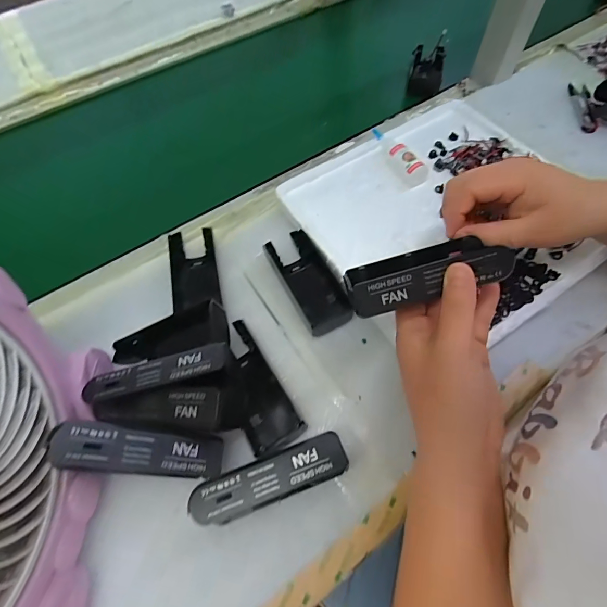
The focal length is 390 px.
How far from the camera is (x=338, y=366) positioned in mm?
336

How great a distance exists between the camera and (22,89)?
0.537 m

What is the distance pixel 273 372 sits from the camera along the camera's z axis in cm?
33.9

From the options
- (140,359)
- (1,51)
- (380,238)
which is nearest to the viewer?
(140,359)

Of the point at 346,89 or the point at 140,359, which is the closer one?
the point at 140,359

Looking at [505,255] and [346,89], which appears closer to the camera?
[505,255]

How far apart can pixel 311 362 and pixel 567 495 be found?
19.9cm

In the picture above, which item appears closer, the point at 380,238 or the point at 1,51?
the point at 380,238

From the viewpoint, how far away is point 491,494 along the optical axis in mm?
240

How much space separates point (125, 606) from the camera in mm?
271

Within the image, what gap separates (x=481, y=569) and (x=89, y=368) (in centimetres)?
29.3

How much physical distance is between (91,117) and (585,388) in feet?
2.050

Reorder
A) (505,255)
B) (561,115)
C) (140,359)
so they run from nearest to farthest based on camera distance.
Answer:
(505,255) < (140,359) < (561,115)

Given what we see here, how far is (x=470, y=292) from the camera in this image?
235 millimetres

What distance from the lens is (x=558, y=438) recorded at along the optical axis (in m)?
0.214

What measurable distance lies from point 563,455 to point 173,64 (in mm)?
648

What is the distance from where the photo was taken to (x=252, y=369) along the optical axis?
1.111 feet

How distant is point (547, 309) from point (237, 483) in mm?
295

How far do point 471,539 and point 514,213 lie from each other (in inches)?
8.67

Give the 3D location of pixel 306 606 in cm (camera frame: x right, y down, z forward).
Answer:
(0.2, 20.1, 27.3)

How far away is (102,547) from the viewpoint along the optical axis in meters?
0.285

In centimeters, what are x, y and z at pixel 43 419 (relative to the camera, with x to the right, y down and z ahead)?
(-17.4, 7.7, 26.7)

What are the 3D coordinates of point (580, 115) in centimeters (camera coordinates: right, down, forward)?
(35.9, -24.4, 48.3)
